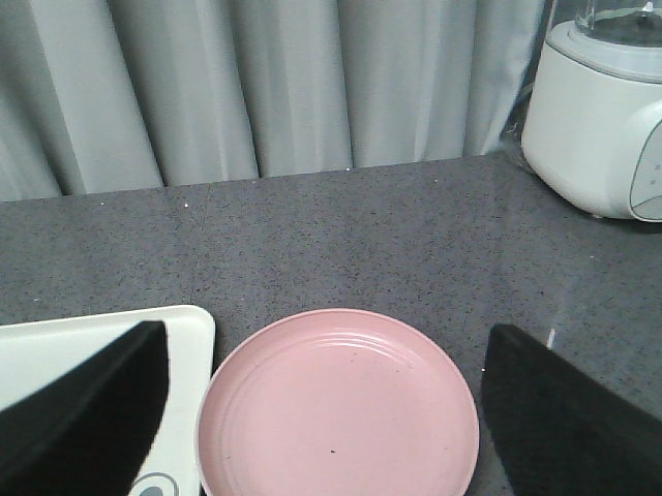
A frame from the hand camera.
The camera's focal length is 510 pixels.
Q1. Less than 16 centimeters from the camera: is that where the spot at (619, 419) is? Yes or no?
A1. yes

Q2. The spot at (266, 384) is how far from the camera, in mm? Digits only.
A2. 412

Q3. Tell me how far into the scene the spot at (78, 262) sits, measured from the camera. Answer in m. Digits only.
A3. 0.569

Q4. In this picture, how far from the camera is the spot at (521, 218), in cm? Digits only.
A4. 59.3

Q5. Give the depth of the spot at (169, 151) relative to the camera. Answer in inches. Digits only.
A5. 26.6

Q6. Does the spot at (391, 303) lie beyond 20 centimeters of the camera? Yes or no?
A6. yes

